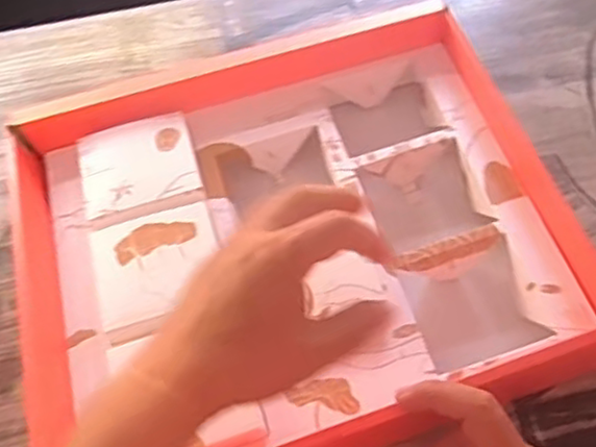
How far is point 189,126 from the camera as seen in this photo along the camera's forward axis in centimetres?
59.4

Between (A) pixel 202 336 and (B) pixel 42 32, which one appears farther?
(B) pixel 42 32

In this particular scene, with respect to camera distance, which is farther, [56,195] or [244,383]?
[56,195]

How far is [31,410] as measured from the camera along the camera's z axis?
1.496 feet

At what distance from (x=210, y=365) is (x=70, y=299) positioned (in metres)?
0.231

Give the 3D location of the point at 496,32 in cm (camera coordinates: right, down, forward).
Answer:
(19.6, -18.8, 67.6)

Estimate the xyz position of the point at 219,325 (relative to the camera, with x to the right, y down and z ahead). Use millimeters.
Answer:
(-35, 47, 328)

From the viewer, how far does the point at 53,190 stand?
0.585m

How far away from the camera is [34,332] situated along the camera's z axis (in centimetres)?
48.4

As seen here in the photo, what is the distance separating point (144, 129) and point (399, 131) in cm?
21.8

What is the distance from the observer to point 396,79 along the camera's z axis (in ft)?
2.042

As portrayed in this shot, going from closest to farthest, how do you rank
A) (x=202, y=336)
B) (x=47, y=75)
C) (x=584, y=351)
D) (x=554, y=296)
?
1. (x=202, y=336)
2. (x=584, y=351)
3. (x=554, y=296)
4. (x=47, y=75)

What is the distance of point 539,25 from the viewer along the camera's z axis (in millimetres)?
669

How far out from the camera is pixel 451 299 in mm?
518

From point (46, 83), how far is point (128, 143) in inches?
7.65

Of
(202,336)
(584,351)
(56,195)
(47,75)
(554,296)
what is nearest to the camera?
(202,336)

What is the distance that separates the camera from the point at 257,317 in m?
0.330

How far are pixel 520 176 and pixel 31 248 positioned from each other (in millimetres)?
364

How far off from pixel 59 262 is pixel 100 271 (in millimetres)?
46

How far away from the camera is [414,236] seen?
58.3cm

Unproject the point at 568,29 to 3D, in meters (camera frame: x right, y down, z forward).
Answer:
(0.265, -0.190, 0.664)

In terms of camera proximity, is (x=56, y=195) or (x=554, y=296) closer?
(x=554, y=296)

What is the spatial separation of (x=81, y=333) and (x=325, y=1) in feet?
1.401
